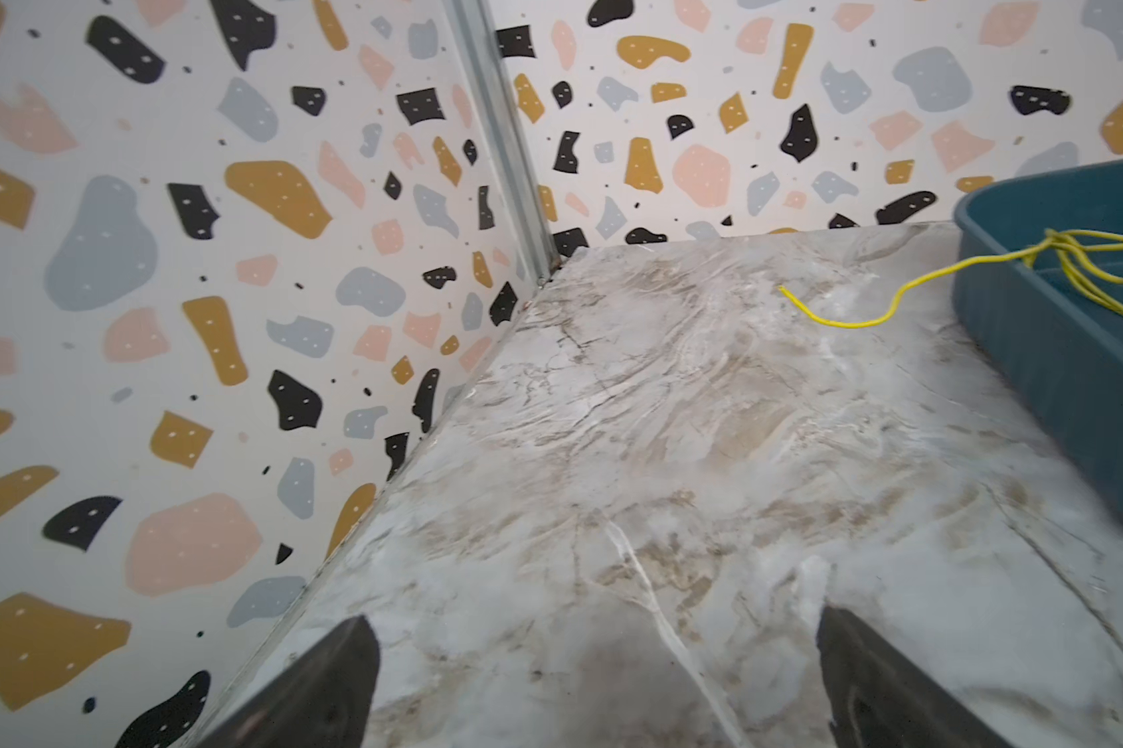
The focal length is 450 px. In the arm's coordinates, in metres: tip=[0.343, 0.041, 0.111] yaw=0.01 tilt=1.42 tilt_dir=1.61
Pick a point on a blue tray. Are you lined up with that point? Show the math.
Blue tray: at (1100, 413)
Spot straight below the gripper: below the image
Error right in the image ≈ 0.194 m
Error up in the image ≈ 0.088 m
Image right, in the arm's axes = (cos(yaw), sin(yaw)) = (cos(0.01), sin(0.01)) = (1.000, 0.010)
Image up, in the arm's axes = (-sin(yaw), cos(yaw)) = (-0.010, 1.000)
Move = error right × image right + error up × image up = 0.194 × (1.000, 0.010) + 0.088 × (-0.010, 1.000) = (0.193, 0.090) m
New position = tip + move = (0.343, 0.041) + (0.193, 0.090) = (0.536, 0.131) m
Distance to move = √(0.193² + 0.090²) = 0.213 m
Lined up (within 0.02 m)? 0.213 ≥ 0.02, so no
